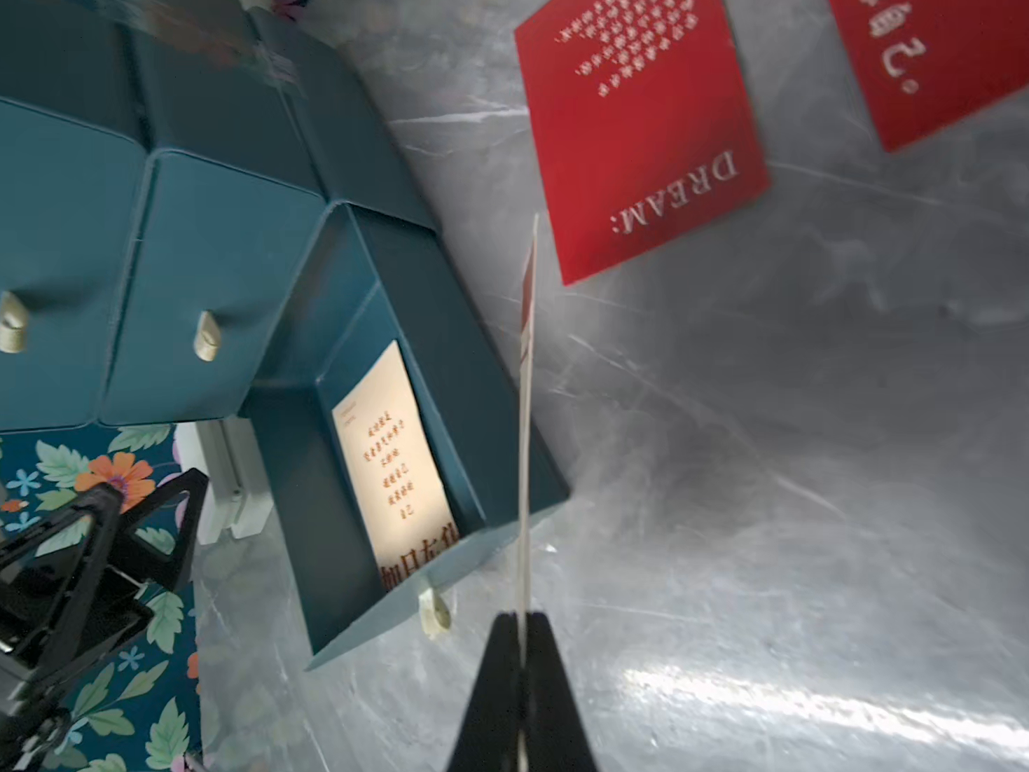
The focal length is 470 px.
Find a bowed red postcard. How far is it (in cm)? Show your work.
Pixel: (629, 61)
Edge pixels: (534, 136), (743, 81)
Apparent span = √((743 - 534)² + (136 - 81)²) = 216 px
Real span ≈ 10.3 cm
Distance = focal length · real span / apparent span = 470 · 10.3 / 216 = 22.4 cm
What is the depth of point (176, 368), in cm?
27.9
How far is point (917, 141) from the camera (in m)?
0.149
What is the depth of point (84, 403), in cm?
26.7
